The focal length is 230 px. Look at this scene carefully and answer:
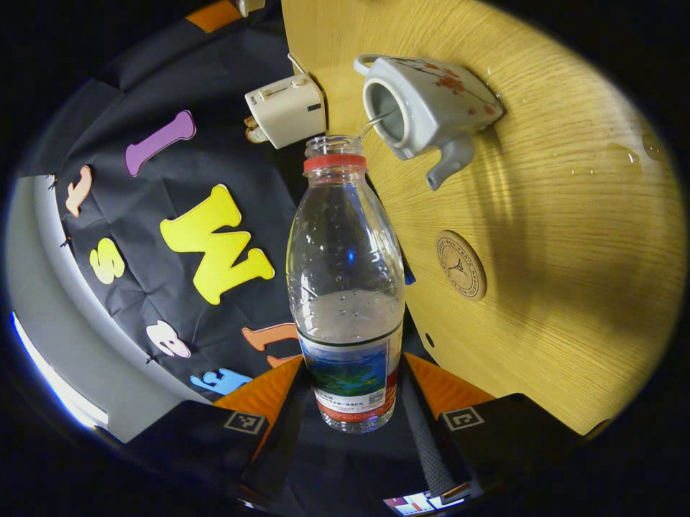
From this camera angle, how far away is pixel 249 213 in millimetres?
579

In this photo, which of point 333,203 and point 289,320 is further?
point 289,320

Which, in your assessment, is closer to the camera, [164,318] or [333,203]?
[333,203]

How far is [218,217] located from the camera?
57.3cm

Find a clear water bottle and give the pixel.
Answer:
(346,287)

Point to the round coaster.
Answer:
(461, 265)

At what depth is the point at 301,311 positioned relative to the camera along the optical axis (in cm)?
9.6

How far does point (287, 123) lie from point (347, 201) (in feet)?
1.400

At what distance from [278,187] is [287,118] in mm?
232

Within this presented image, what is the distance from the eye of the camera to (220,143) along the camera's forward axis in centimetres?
52.0

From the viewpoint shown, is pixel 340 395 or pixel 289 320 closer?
pixel 340 395

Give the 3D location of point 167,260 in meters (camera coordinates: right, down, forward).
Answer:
(-0.593, 0.002, 0.602)

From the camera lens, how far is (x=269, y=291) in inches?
25.82

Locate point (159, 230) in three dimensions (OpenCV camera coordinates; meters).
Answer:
(-0.608, -0.109, 0.564)

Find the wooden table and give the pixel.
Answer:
[580,237]

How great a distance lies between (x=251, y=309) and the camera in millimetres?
680

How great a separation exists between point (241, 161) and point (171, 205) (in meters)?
0.279

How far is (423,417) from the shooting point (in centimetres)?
6.4

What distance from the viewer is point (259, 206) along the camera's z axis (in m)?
0.576

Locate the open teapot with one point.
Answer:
(425, 108)

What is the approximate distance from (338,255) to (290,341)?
73.8 cm
